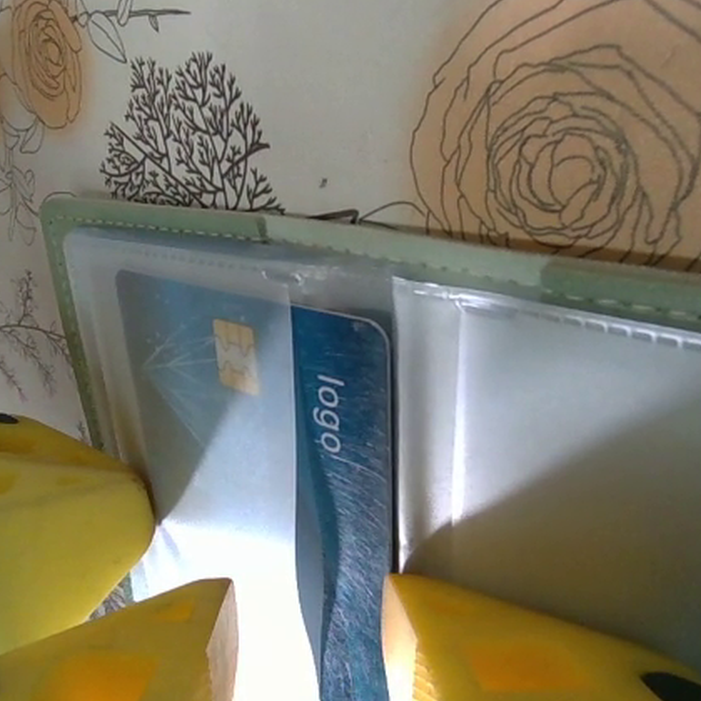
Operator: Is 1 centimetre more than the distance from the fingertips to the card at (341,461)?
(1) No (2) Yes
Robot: (1) No
